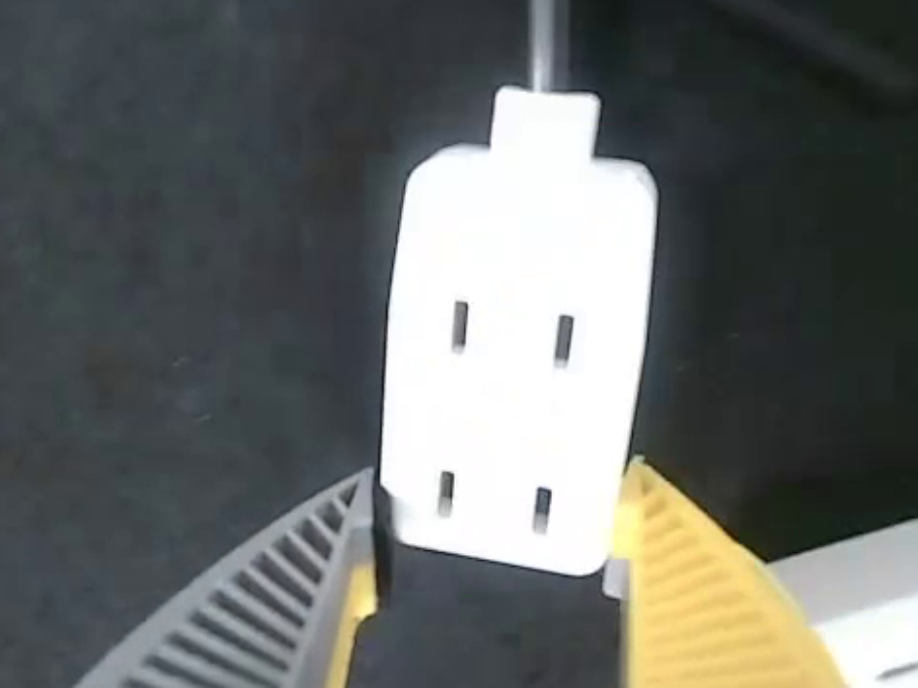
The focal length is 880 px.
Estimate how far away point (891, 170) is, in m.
0.111
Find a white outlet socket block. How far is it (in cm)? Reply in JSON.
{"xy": [517, 336], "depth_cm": 10.1}
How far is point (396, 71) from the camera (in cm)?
11.1
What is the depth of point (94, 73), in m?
0.113
